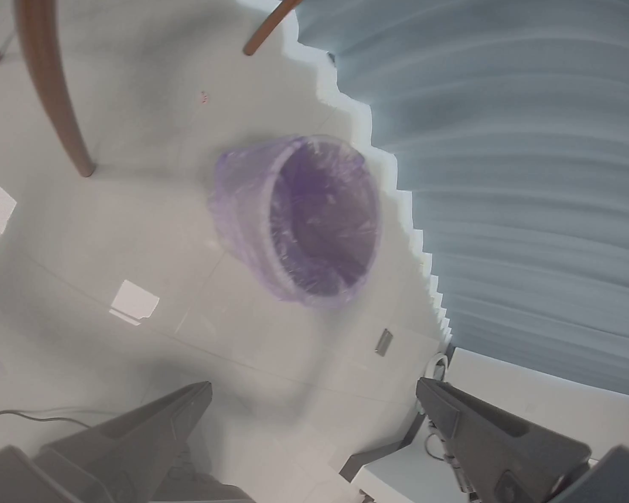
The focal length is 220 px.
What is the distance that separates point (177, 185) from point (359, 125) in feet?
1.991

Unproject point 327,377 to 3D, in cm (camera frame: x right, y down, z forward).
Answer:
(4.7, 43.2, 68.8)

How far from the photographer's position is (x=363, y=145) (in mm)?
730

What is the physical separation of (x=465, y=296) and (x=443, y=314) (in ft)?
1.287

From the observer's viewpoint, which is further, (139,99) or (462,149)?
(462,149)

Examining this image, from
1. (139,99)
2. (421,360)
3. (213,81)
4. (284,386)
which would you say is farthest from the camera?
(421,360)

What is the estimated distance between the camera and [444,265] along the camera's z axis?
1.050 meters

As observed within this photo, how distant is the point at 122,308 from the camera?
32.2cm

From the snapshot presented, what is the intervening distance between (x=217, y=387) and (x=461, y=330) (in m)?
1.762

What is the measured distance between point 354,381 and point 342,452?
18.52 inches

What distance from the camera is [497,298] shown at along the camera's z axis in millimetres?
964

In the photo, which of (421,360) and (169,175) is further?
(421,360)

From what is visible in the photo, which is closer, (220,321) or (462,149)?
(220,321)

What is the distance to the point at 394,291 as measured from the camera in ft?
3.030

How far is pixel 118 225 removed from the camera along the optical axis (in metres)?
0.316

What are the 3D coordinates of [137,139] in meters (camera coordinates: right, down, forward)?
(-0.309, -0.207, 0.304)

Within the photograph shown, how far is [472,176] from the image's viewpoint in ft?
2.120

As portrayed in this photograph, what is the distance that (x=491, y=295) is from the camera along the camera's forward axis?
0.976 meters

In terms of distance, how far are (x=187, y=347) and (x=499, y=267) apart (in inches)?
46.54

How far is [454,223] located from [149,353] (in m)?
1.087

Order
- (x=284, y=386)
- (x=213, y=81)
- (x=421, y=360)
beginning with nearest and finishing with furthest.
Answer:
1. (x=213, y=81)
2. (x=284, y=386)
3. (x=421, y=360)

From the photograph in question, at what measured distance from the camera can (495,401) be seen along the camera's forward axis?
1.328 meters

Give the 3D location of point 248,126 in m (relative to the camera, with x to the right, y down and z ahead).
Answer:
(-0.143, -0.277, 0.444)
